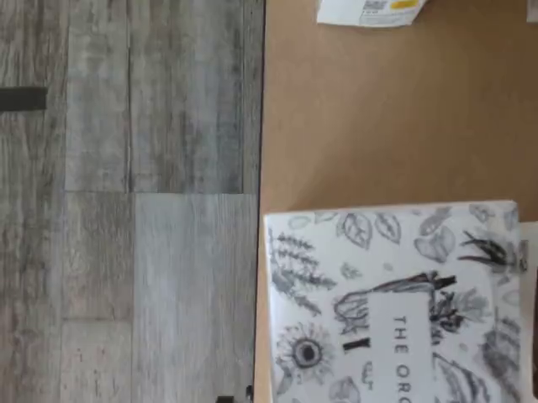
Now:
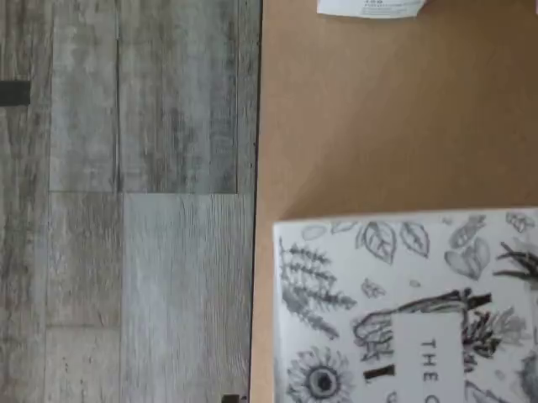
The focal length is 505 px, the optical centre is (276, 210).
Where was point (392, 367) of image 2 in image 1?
[367, 340]
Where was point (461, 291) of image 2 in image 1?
[428, 274]
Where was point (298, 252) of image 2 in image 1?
[286, 239]
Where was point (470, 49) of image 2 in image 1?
[463, 55]
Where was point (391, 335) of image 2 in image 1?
[367, 312]
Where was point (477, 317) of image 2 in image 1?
[443, 297]
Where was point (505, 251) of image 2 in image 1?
[468, 238]
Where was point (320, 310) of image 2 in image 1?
[305, 290]
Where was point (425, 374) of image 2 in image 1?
[397, 347]
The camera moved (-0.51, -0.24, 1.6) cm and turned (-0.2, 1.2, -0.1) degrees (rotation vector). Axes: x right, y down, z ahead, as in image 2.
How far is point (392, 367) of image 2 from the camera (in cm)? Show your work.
Match in image 1: (367, 340)
Lens distortion: small
With the camera's turn undone = (367, 340) rotated by (0.2, -1.2, 0.1) degrees = (356, 338)
Disparity in x = 356 - 392 = -36 px
Pixels from centre = 356 - 276 = 80 px
Depth = (focal length * move right - pixels from centre * move ahead) / disparity = (505 * (-0.51) - 80 * 1.6) / (-36) = (-257.55 - 128) / (-36) = -385.55 / (-36) = 10.7 cm
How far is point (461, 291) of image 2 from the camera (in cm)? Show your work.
Match in image 1: (428, 274)
Lens distortion: small
With the camera's turn undone = (428, 274) rotated by (0.2, -1.2, 0.1) degrees = (416, 272)
Disparity in x = 416 - 461 = -45 px
Pixels from centre = 416 - 276 = 140 px
Depth = (focal length * move right - pixels from centre * move ahead) / disparity = (505 * (-0.51) - 140 * 1.6) / (-45) = (-257.55 - 224) / (-45) = -481.55 / (-45) = 10.7 cm
